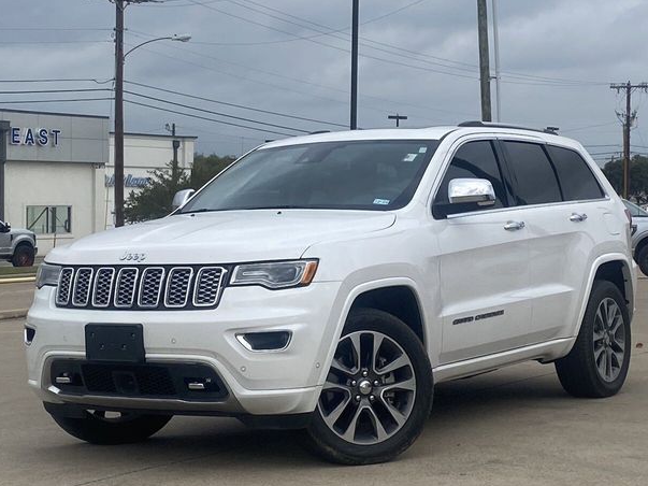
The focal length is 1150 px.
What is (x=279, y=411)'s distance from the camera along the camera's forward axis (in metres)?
5.64

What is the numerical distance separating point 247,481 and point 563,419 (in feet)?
8.20

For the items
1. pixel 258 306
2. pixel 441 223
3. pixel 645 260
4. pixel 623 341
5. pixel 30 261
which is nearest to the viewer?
pixel 258 306

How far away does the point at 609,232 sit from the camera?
8325mm

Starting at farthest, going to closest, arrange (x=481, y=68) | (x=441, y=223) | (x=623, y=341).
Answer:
(x=481, y=68) > (x=623, y=341) > (x=441, y=223)

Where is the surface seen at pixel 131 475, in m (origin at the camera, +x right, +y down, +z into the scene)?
(-1.00, 1.21, 6.02)

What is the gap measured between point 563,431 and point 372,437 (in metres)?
1.53

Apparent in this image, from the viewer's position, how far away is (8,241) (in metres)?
36.5

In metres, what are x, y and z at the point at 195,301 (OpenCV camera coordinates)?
(-0.63, 0.29, 5.66)

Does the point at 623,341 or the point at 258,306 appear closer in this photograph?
the point at 258,306

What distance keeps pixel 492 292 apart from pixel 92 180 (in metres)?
55.4

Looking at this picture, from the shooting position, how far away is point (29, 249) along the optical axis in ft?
122

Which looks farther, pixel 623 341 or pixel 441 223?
pixel 623 341

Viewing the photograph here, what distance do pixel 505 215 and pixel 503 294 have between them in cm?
52

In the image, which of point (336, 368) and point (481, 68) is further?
point (481, 68)

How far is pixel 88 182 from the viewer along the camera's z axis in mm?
60491

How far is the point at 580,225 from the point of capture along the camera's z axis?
798 cm

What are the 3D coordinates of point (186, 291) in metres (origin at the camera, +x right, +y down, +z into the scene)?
(-0.68, 0.24, 5.69)

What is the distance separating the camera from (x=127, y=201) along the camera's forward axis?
2288 inches

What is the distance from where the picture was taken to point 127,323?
5.72 metres

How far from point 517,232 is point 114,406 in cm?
282

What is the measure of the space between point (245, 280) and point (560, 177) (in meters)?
3.38

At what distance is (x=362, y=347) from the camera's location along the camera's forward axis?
600 cm
